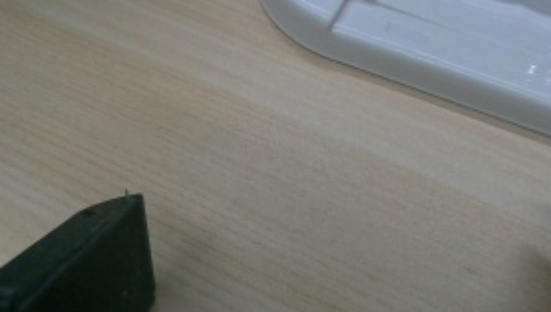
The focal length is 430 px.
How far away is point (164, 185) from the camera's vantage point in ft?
0.372

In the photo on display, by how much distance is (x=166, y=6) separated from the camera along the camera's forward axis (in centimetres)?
14.6

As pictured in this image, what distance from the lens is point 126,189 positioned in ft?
0.374

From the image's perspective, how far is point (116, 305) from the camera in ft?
0.233

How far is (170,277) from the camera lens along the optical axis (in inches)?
3.98

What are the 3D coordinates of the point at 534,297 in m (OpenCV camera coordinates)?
(0.058, 0.032, 0.090)

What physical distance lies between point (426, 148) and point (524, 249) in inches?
1.36

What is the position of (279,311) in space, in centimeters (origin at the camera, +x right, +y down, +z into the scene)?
(0.1, 3.4, 9.5)

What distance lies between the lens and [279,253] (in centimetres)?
10.1

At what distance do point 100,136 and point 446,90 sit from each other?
0.314ft

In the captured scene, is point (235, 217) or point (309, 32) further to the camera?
point (309, 32)

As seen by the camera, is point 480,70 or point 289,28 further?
point 289,28

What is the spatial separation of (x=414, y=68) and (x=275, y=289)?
0.069 metres

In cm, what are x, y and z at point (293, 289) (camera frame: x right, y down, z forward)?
(0.4, 3.0, 9.7)

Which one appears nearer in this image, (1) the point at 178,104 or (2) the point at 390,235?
(2) the point at 390,235

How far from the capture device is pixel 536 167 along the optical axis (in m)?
0.105

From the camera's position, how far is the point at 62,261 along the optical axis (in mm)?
61

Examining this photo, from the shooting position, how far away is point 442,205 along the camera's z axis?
10.3 cm

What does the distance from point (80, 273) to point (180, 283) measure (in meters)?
0.040

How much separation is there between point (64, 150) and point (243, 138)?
0.048m
